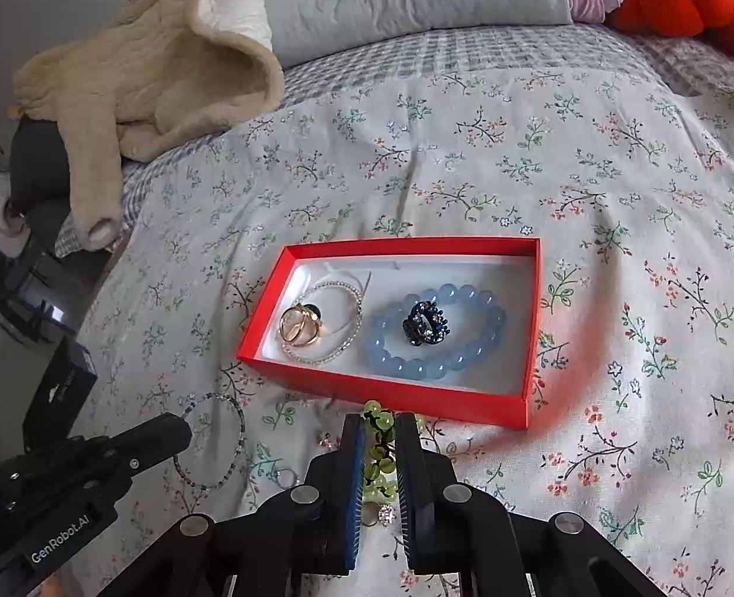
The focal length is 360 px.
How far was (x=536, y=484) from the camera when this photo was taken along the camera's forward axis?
162 millimetres

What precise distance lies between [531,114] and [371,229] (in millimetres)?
220

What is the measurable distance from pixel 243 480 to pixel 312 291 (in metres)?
0.150

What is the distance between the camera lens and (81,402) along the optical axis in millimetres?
371

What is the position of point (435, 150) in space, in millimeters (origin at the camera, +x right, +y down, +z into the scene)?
(72, -161, 365)

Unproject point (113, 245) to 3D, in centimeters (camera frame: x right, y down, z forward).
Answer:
(-62.8, -14.5, 73.6)

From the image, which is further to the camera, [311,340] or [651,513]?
[311,340]

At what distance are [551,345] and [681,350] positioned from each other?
93 mm

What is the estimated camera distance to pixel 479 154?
34.2cm

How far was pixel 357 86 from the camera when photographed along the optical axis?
43.3 centimetres

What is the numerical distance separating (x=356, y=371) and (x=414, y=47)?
1.826 ft

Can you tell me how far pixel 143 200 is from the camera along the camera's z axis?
643 mm

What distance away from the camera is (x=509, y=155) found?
12.92 inches

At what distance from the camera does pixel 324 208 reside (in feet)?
1.244

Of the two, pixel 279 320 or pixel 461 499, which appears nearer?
pixel 461 499

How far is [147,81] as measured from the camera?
70.1cm

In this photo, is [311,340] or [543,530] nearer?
[543,530]

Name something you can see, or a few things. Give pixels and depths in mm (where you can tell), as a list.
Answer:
- green bead bracelet [376,450]
- red box [396,391]: 182 mm
